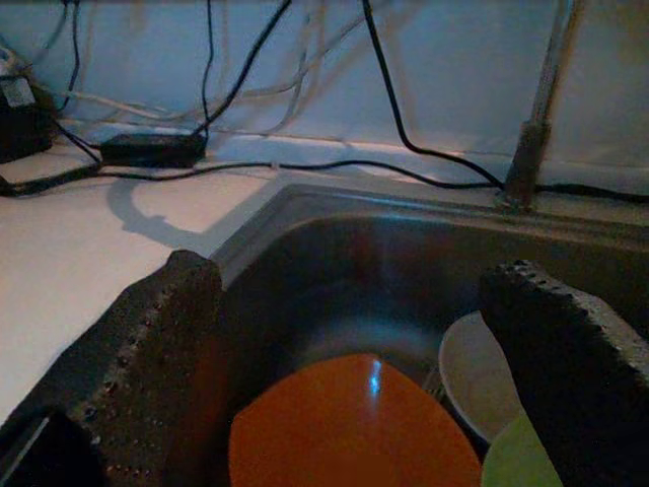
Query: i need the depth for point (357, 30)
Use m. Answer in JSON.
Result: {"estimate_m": 0.446}
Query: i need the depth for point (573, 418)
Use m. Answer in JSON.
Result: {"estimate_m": 0.070}
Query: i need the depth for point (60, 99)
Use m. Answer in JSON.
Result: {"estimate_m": 0.614}
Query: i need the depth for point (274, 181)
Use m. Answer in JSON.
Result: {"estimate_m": 0.510}
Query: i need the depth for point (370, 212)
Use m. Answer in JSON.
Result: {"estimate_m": 0.445}
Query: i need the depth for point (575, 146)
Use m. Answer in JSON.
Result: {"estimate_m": 0.449}
